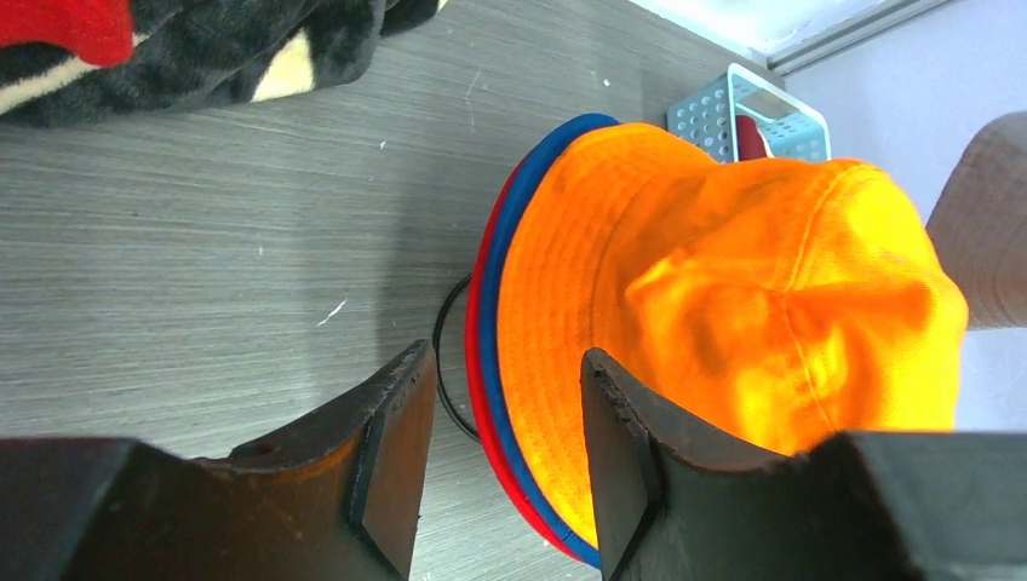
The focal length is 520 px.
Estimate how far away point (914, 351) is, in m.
0.176
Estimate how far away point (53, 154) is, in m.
0.255
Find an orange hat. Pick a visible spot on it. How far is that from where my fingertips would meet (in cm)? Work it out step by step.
Where the fingertips would meet: pixel (504, 356), depth ≈ 14.9 cm
Orange hat: pixel (746, 275), depth ≈ 19.7 cm
Forward = object depth - fingertip depth = 19.7 - 14.9 = 4.8 cm
Right of the fingertips ≈ 9.1 cm
Down from the fingertips ≈ -2.5 cm
Total distance = √(forward² + right² + down²) = √(4.8² + 9.1² + (-2.5)²) = 10.6 cm
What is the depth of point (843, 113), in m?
0.715
